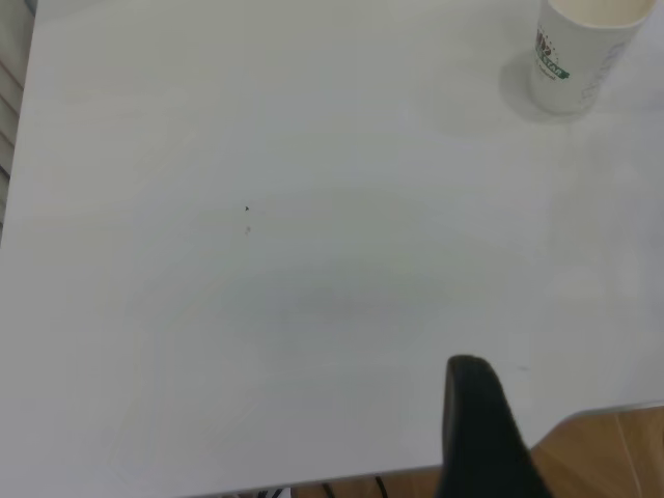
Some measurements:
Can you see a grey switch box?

No.

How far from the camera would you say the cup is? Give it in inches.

Approximately 19.2 inches.

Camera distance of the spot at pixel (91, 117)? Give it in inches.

Approximately 24.0 inches.

